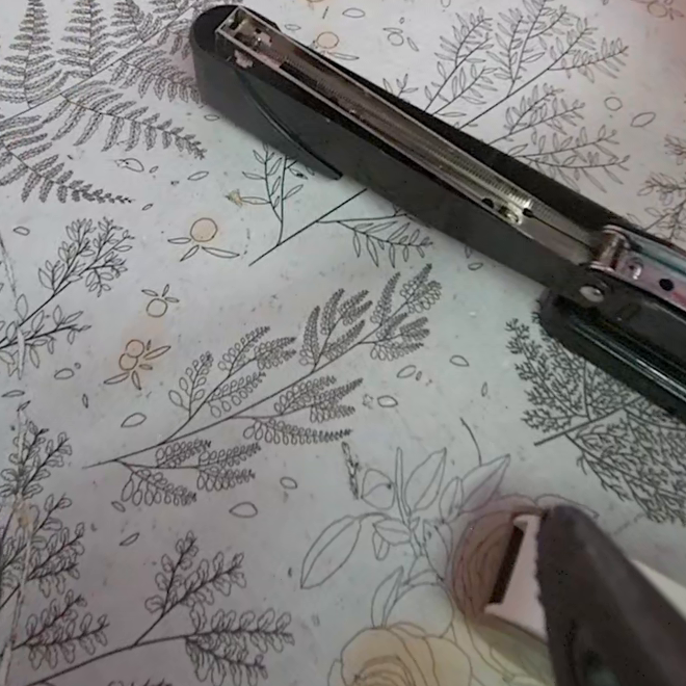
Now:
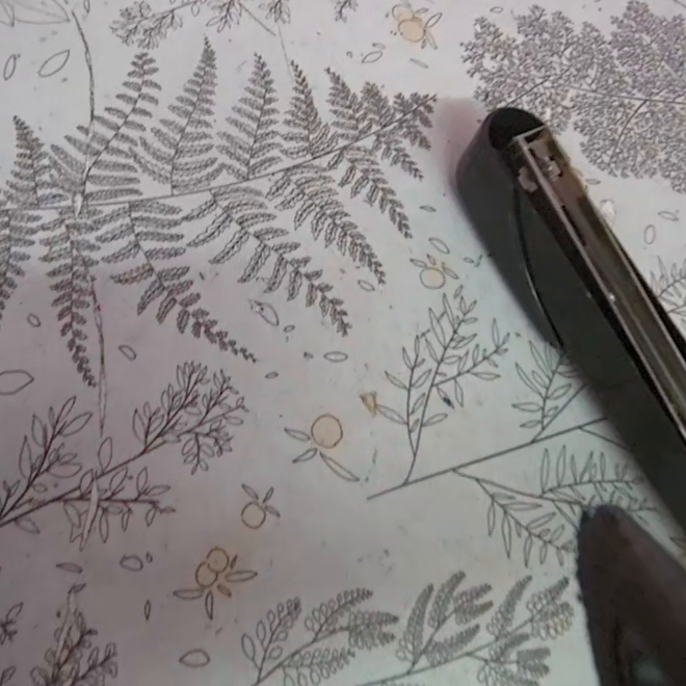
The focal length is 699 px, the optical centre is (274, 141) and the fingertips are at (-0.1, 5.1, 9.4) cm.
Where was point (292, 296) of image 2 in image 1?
[150, 146]
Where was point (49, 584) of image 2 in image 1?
out of view
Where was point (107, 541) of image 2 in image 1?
[39, 365]
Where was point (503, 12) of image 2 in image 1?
out of view
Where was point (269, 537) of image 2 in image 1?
[174, 319]
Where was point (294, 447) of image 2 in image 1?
[179, 250]
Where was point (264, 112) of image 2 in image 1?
[93, 23]
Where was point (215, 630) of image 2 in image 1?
[145, 395]
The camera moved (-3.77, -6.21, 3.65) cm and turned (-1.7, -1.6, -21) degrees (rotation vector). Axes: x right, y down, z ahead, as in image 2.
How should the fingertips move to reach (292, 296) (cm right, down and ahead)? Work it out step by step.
Match in image 1: (150, 146)
Lens distortion: small
Corrected for the turn = (150, 146) rotated by (1.7, 1.6, 21) degrees = (180, 85)
Shift in y = 85 - 296 = -211 px
Pixels from centre = 85 - 141 = -56 px
Depth = (focal length * move down - pixels from centre * move ahead) / shift = (699 * (-6.21) - (-56) * 3.65) / (-211) = (-4340.79 - (-204.4)) / (-211) = -4136.39 / (-211) = 19.6 cm
Right of the camera ~ 0.5 cm
Down from the camera ~ 4.1 cm
Offset = (right, down, depth) - fingertips = (0.5, 4.1, 19.6) - (-0.1, 5.1, 9.4) = (0.6, -1.0, 10.2) cm
Between the fingers? no
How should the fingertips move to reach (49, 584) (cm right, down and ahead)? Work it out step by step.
Match in image 1: out of view, so can't triangulate
Depth ~ 16.1 cm
Right of the camera ~ -5.2 cm
Down from the camera ~ 9.5 cm
Offset = (right, down, depth) - fingertips = (-5.2, 9.5, 16.1) - (-0.1, 5.1, 9.4) = (-5.1, 4.4, 6.7) cm
Between the fingers? no
